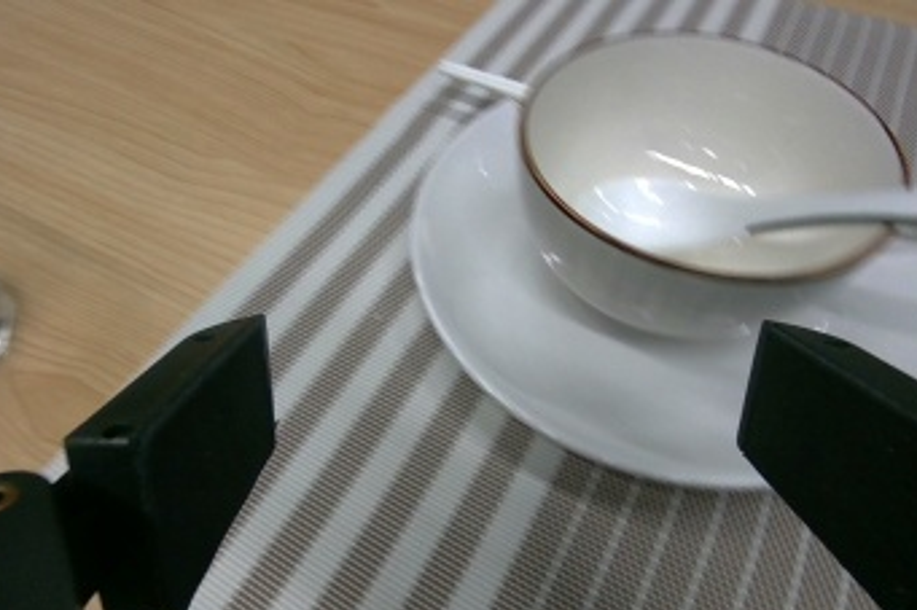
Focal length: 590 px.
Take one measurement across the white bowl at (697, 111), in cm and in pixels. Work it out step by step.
Physical size ≈ 11.3 cm
Edge pixels: (523, 186), (888, 186)
Apparent size = 888 − 523 = 365 px
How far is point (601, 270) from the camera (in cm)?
17.1
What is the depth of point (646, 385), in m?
0.207
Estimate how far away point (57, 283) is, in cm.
24.1
